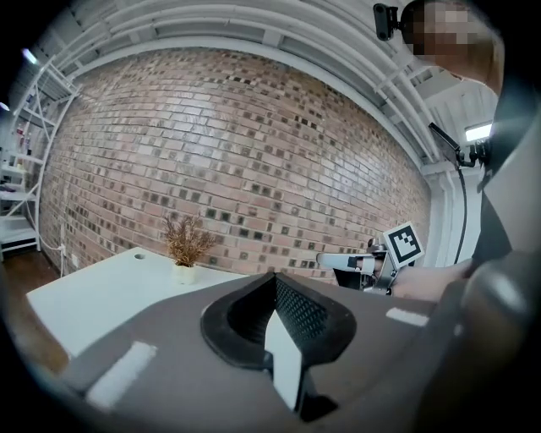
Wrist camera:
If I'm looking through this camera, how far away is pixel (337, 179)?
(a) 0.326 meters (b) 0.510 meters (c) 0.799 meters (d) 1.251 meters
c
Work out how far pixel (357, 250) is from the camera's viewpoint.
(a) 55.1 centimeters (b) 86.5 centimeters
b
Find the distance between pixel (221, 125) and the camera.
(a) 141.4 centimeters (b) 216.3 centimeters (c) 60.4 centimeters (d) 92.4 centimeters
c
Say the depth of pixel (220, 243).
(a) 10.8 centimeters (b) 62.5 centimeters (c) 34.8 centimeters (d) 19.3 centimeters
b
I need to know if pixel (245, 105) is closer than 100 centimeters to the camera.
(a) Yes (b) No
a
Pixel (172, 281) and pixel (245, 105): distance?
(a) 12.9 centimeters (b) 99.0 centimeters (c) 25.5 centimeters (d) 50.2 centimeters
b
